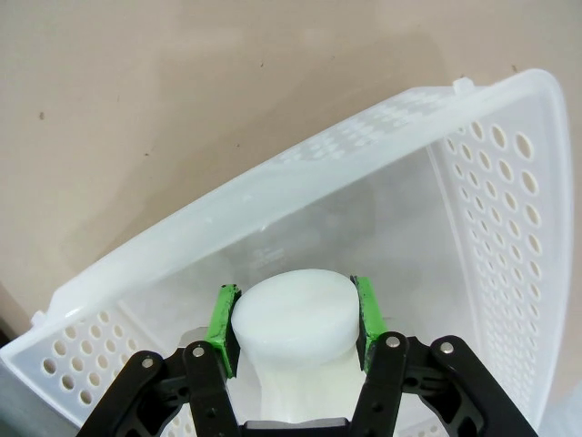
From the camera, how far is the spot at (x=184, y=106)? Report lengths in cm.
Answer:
12
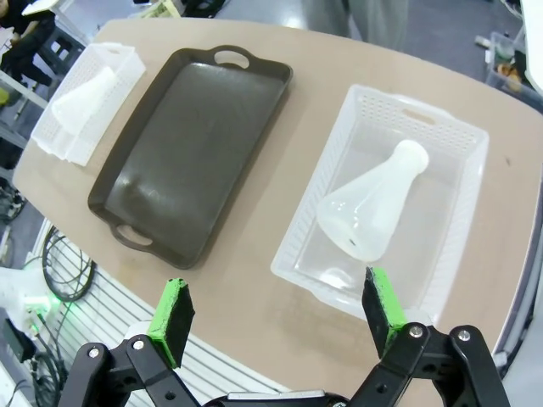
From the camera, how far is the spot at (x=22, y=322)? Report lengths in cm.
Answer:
61
